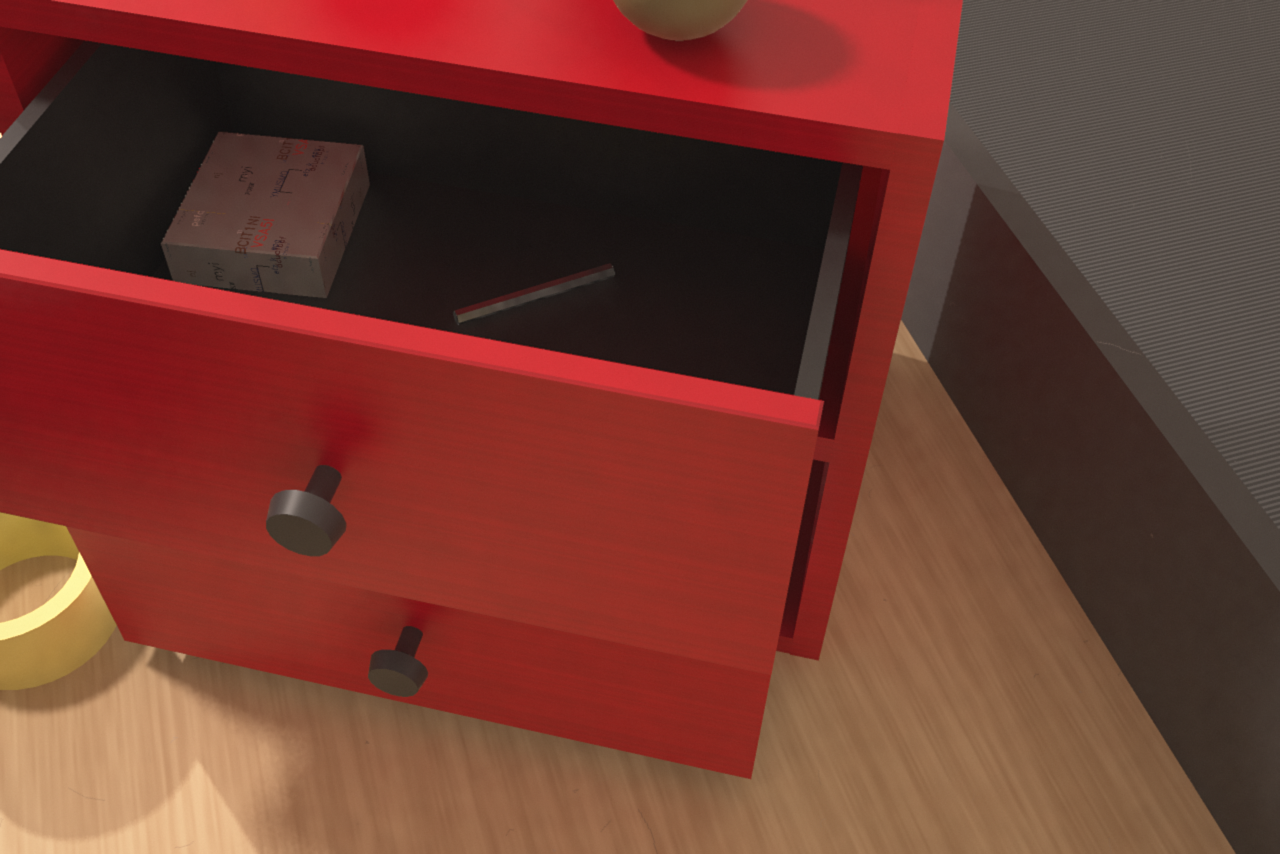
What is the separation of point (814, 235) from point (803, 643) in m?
0.219

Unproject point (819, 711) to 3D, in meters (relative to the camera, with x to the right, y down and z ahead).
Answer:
(0.095, 0.151, 0.717)

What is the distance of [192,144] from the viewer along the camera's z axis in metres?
0.667

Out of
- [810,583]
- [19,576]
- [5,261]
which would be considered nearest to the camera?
[5,261]

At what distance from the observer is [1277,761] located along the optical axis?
24.50 inches

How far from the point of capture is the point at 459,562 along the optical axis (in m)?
0.510

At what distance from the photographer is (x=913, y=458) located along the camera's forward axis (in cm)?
83.0

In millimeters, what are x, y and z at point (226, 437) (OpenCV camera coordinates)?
(-147, 4, 482)

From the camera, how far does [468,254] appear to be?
2.188 feet

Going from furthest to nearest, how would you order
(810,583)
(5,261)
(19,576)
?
(19,576) > (810,583) > (5,261)

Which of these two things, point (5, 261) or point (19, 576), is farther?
point (19, 576)

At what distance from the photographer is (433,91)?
1.653ft

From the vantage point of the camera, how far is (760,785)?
0.689 m

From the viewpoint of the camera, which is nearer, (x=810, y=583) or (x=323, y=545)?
(x=323, y=545)

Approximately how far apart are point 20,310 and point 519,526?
0.601ft

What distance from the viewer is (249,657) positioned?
696 mm

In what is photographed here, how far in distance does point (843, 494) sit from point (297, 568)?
0.812ft

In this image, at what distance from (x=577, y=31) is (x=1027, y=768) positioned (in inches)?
17.26

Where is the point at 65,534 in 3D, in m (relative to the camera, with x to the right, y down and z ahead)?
(-0.318, 0.059, 0.748)

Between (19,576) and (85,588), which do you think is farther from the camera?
(19,576)

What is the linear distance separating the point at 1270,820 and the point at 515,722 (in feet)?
1.197

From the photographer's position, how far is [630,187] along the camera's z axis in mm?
674

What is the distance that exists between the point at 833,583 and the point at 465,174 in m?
0.280
